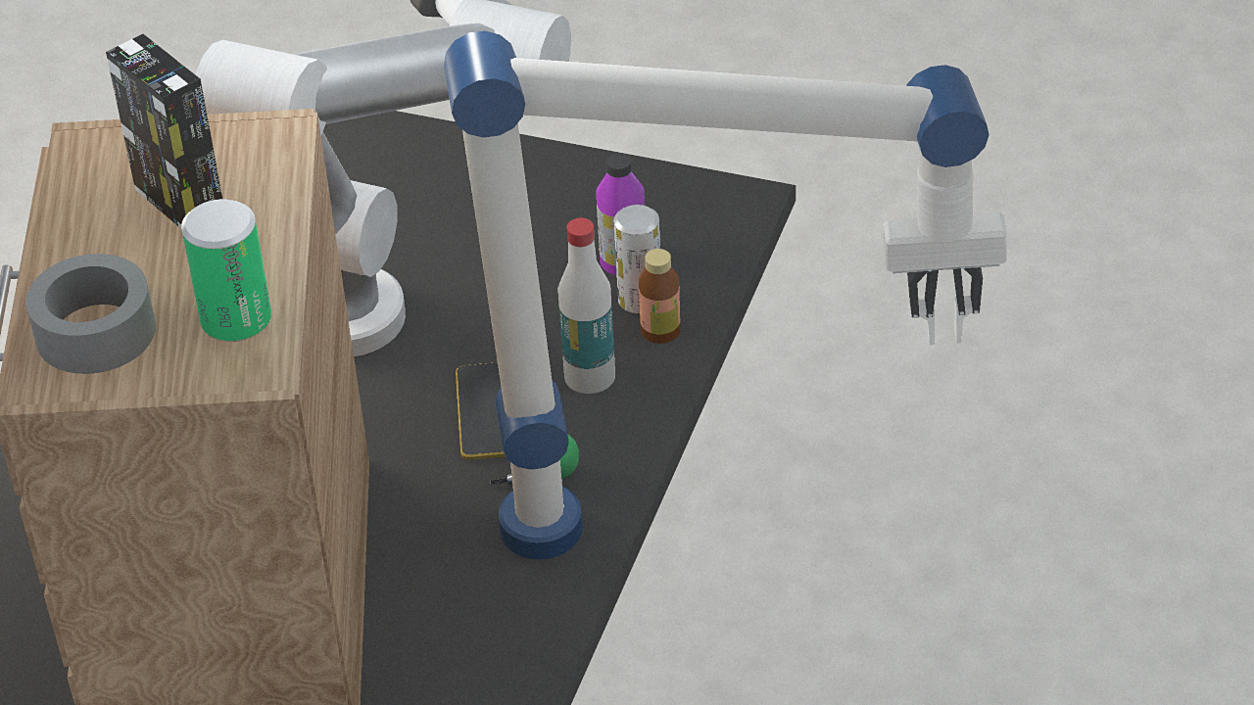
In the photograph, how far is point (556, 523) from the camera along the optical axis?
291.4 cm

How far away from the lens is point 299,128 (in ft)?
8.77

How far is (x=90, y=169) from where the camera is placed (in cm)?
263.8

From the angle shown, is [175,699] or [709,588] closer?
[175,699]

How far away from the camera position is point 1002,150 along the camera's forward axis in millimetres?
4610

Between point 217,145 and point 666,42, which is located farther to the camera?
point 666,42

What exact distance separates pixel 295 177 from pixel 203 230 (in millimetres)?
254

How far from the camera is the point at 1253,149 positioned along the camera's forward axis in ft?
15.05

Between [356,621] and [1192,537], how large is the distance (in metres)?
1.61

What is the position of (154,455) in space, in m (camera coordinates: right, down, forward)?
(-0.431, 0.094, 2.432)

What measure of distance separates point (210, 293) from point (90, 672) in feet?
1.52

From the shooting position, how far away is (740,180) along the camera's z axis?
337.9cm

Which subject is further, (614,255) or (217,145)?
(614,255)

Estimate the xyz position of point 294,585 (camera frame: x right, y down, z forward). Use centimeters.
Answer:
(-31.9, 22.3, 256.1)

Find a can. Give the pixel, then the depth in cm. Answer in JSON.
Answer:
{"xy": [226, 269], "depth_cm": 238.4}

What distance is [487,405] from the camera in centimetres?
308.9

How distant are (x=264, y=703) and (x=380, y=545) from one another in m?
0.31

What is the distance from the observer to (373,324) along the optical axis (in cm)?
315.8
